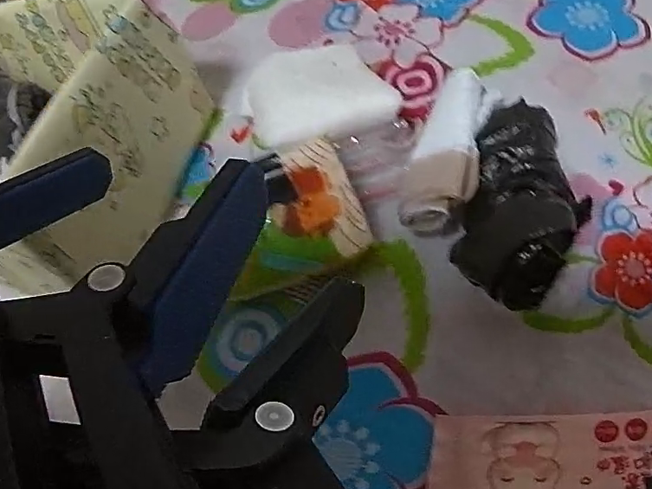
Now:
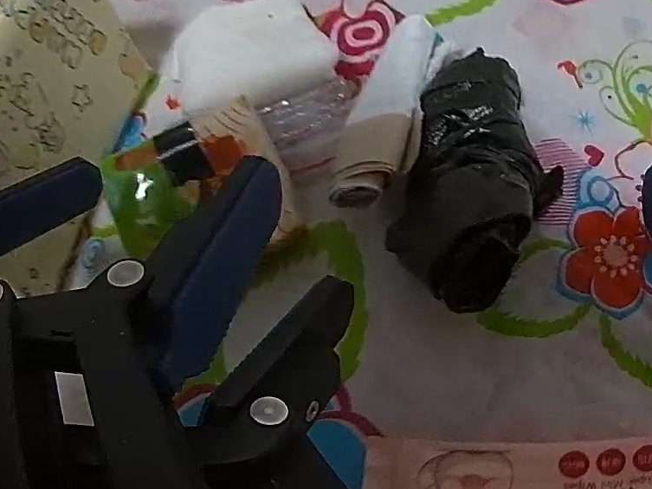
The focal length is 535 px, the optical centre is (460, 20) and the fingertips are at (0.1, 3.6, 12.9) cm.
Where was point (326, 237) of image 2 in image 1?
[391, 253]
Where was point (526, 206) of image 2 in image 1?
[571, 223]
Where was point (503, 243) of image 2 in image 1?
[553, 252]
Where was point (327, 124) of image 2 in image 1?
[393, 159]
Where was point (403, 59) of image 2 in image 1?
[458, 106]
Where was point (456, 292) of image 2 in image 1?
[512, 294]
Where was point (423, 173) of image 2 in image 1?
[480, 201]
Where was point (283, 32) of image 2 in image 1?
[350, 79]
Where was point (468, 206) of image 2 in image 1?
[521, 225]
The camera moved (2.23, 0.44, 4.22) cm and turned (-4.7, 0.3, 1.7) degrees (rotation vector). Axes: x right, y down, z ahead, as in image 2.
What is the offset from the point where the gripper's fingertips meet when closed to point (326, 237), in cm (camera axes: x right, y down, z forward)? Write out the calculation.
Same point in image 1: (391, 253)
Lens distortion: too large to triangulate
Estimated depth: about 18.6 cm
Right of the camera: about -5.0 cm
Down from the camera: about 8.2 cm
Offset = (right, down, depth) - fingertips = (-5.0, 8.2, 18.6) - (0.1, 3.6, 12.9) = (-5.1, 4.6, 5.7) cm
Between the fingers? no
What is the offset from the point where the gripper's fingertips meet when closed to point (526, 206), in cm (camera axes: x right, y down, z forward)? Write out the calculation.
Same point in image 1: (571, 223)
Lens distortion: too large to triangulate
Estimated depth: about 14.1 cm
Right of the camera: about 1.8 cm
Down from the camera: about 5.2 cm
Offset = (right, down, depth) - fingertips = (1.8, 5.2, 14.1) - (0.1, 3.6, 12.9) = (1.7, 1.6, 1.2) cm
Between the fingers? maybe
